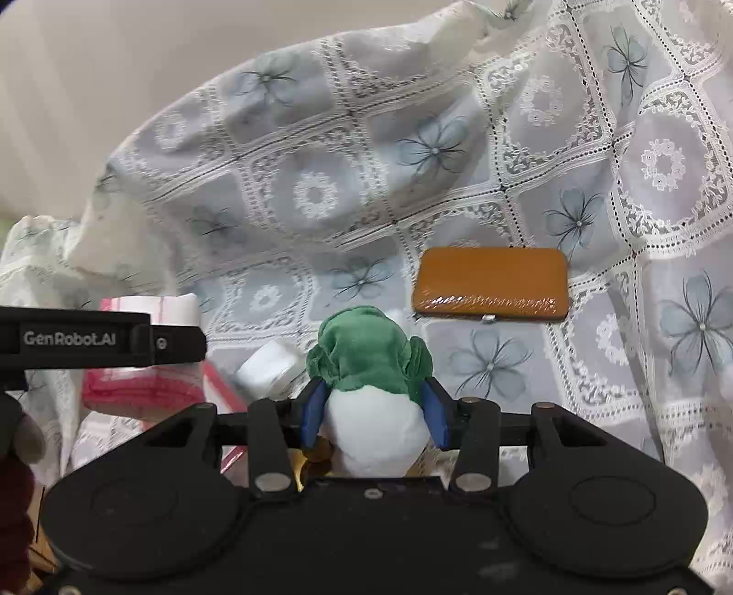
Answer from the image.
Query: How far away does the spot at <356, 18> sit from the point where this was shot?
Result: 245mm
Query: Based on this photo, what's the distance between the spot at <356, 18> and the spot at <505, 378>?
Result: 359mm
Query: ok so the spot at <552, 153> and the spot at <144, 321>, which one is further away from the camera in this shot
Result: the spot at <552, 153>
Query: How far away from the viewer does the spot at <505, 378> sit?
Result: 267mm
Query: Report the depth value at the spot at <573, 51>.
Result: 193mm
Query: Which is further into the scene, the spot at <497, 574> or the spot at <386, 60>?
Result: the spot at <386, 60>
